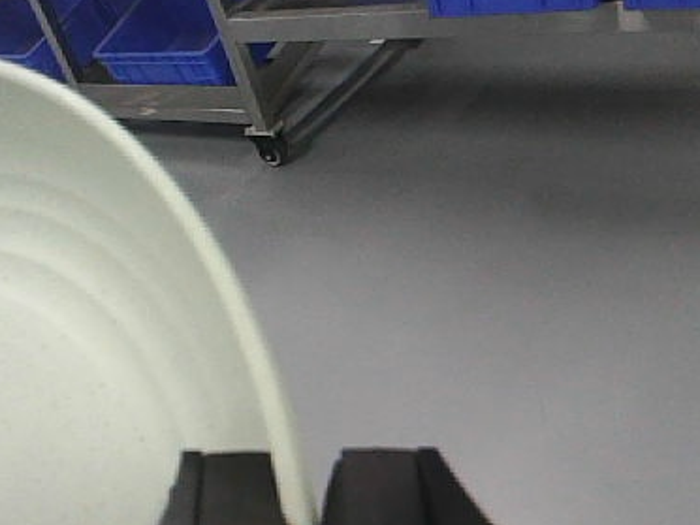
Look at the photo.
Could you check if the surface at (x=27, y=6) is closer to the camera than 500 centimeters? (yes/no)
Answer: yes
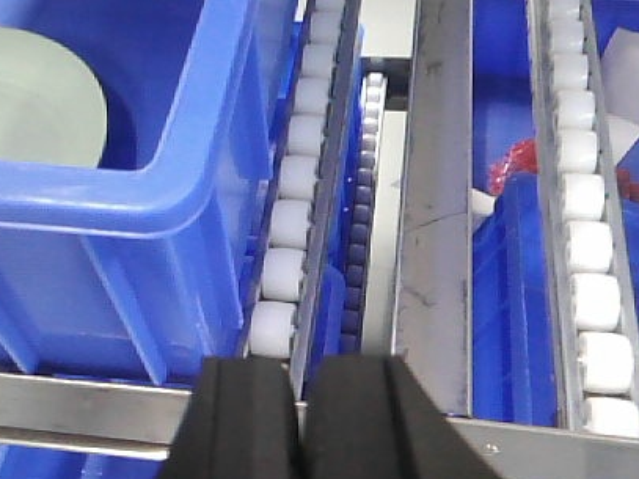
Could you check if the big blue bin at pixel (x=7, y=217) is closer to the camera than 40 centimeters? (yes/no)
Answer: yes
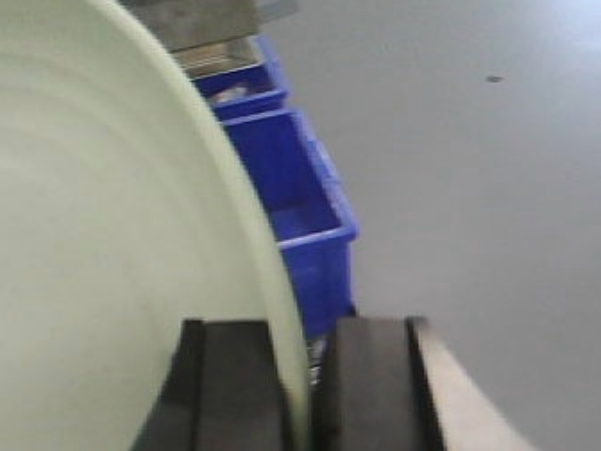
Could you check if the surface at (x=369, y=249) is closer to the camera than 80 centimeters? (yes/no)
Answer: no
